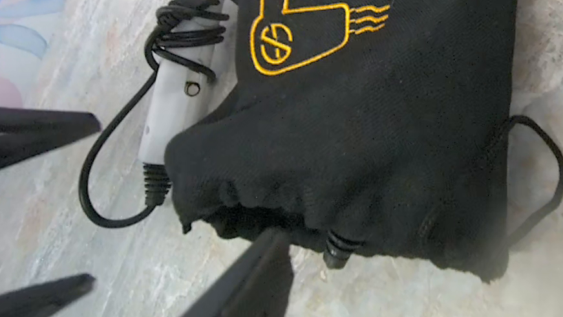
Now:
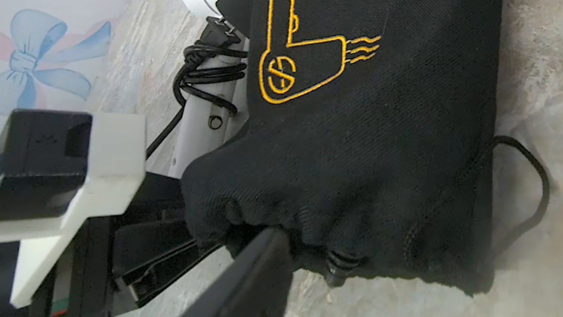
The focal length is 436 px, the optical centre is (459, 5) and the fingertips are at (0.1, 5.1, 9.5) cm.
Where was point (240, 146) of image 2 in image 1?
[234, 122]
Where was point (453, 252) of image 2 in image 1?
[469, 238]
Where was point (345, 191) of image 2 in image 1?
[355, 176]
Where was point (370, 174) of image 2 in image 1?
[383, 158]
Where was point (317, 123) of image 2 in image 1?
[323, 101]
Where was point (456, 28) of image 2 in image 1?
out of view
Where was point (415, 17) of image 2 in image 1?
out of view
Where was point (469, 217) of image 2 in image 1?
[485, 201]
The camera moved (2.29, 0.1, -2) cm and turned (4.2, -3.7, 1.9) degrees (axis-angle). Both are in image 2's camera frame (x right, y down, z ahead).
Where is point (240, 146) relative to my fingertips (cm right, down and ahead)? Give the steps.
In image 1: (234, 122)
Lens distortion: small
Corrected for the turn = (234, 122) rotated by (-4.2, 3.7, -1.9) degrees = (268, 160)
Shift in x = 268 - 240 = 28 px
Pixels from centre = 268 - 459 = -191 px
Depth = (focal length × move right - pixels from centre × move ahead) / shift = (436 × 2.29 - (-191) × (-2)) / 28 = (998.44 - 382) / 28 = 616.44 / 28 = 22.0 cm
Right of the camera ≈ -11.0 cm
Down from the camera ≈ 6.6 cm
From the fingertips = (right, down, depth) - fingertips = (-11.0, 6.6, 22.0) - (0.1, 5.1, 9.5) = (-11.1, 1.5, 12.5) cm
If I closed now, would that point be between the fingertips? no
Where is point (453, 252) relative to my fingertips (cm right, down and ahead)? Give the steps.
In image 1: (469, 238)
Lens distortion: small
Corrected for the turn = (469, 238) rotated by (-4.2, 3.7, -1.9) degrees = (507, 281)
Shift in x = 507 - 453 = 54 px
Pixels from centre = 507 - 459 = 48 px
Depth = (focal length × move right - pixels from centre × move ahead) / shift = (436 × 2.29 - 48 × (-2)) / 54 = (998.44 - (-96)) / 54 = 1094.44 / 54 = 20.3 cm
Right of the camera ≈ -0.2 cm
Down from the camera ≈ 10.8 cm
From the fingertips = (right, down, depth) - fingertips = (-0.2, 10.8, 20.3) - (0.1, 5.1, 9.5) = (-0.3, 5.7, 10.8) cm
If I closed now, would that point be between the fingertips? no
